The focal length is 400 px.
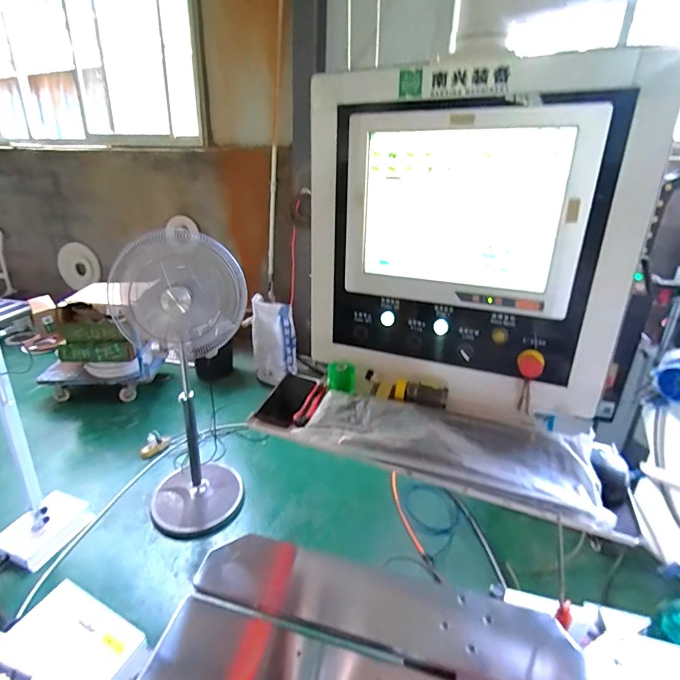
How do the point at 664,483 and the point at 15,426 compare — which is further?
the point at 664,483

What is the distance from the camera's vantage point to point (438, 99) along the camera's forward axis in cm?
70.1

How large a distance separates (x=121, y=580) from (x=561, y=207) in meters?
1.91

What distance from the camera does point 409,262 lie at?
2.713ft

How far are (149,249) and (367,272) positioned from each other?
0.89 m

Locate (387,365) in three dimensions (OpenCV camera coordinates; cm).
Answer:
(10.3, 5.2, 91.0)

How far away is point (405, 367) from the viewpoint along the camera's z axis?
882 millimetres

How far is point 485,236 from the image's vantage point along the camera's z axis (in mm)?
759

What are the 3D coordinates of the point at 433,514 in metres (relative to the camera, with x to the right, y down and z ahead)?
(0.419, 0.786, 1.949)

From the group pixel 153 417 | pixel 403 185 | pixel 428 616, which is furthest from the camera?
pixel 153 417

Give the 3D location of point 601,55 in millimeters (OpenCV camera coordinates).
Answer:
(393, -431, 598)

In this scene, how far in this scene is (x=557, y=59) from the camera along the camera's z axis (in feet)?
2.04

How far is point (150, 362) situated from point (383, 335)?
2032 millimetres

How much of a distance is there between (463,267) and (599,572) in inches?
63.32

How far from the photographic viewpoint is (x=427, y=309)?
83.9cm

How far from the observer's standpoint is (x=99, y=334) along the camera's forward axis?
2301 millimetres

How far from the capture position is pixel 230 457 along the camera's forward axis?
216.3 cm

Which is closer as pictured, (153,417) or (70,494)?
(70,494)

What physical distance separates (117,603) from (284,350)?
1.64 metres

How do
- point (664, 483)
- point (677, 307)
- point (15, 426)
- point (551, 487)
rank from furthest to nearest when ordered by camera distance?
point (677, 307) → point (664, 483) → point (15, 426) → point (551, 487)

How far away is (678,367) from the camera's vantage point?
1.54m

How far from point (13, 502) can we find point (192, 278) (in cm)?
126.7

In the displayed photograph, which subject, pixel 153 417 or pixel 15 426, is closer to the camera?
pixel 15 426
